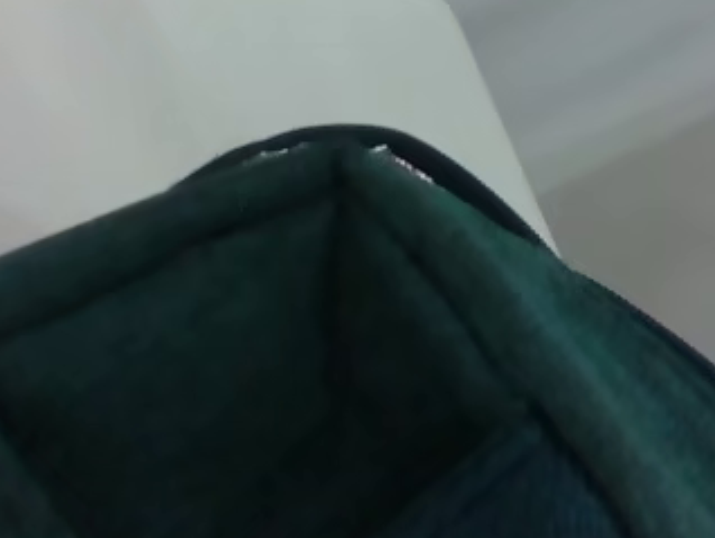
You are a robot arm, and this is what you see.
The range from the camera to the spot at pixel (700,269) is 152 centimeters.
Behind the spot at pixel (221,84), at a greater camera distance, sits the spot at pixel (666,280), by 95 centimeters.
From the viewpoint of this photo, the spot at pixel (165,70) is 54 centimeters away.
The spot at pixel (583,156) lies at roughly 148 centimeters from the camera.
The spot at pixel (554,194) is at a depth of 157 centimeters.
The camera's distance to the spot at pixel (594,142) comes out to 145 centimeters.
